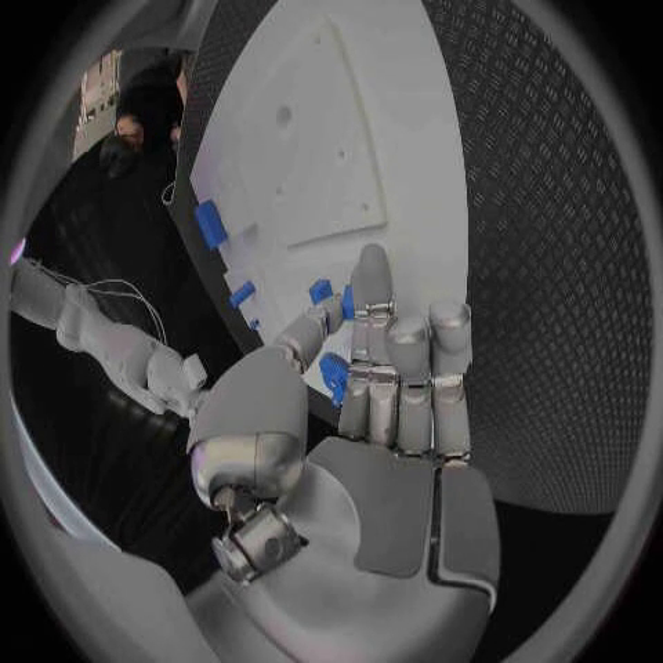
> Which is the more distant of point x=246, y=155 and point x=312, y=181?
point x=246, y=155
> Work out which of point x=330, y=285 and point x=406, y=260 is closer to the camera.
point x=406, y=260
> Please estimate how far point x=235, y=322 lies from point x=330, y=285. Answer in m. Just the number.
0.44
